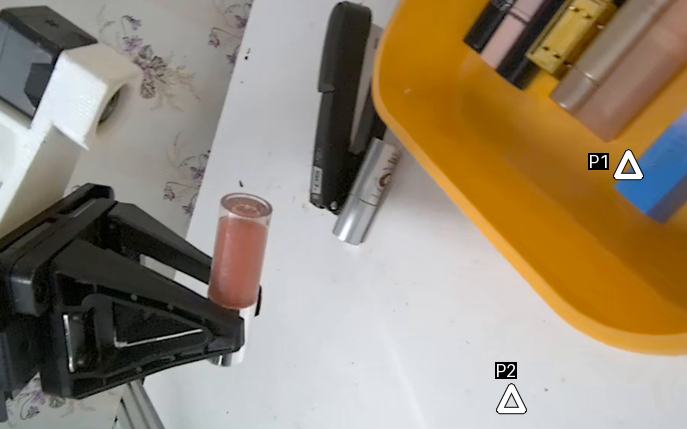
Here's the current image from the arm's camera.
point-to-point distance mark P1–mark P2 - 5 in
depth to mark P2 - 10 in
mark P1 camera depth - 10 in
